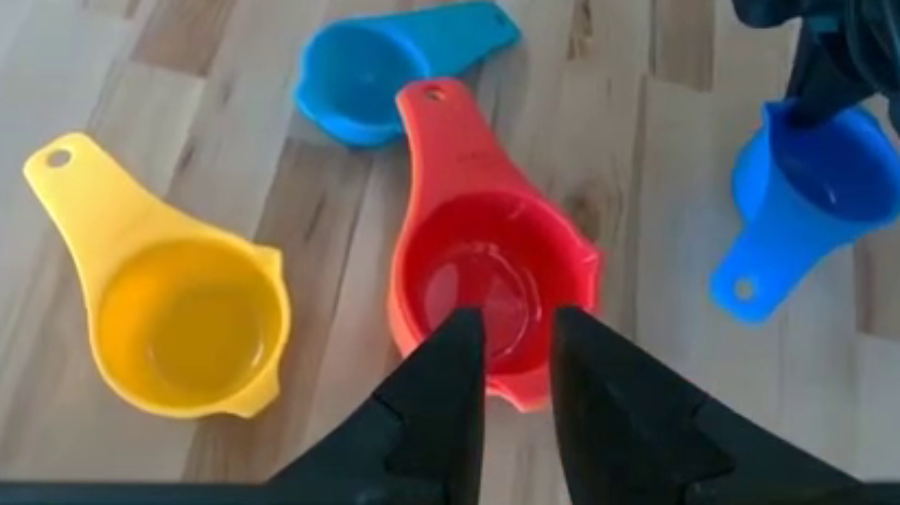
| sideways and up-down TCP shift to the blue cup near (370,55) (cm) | left: 5.4, up: 1.3 |
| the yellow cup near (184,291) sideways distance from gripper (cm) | left: 12.7 |
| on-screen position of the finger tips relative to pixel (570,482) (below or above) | above |
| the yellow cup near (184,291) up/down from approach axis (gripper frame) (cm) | down: 7.6 |
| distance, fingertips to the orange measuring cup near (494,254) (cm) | 21.1 |
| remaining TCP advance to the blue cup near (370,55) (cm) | 25.1 |
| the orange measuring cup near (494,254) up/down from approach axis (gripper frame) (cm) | down: 6.9 |
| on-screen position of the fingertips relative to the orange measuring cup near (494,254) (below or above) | below |
